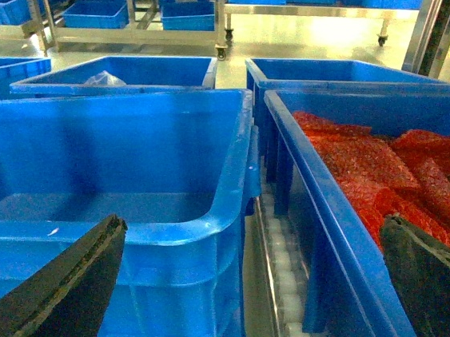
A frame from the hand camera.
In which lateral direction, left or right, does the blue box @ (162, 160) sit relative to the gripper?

left

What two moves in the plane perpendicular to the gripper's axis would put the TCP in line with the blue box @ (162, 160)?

10.7 cm left / 18.5 cm down

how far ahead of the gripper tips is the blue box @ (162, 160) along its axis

33.4 cm

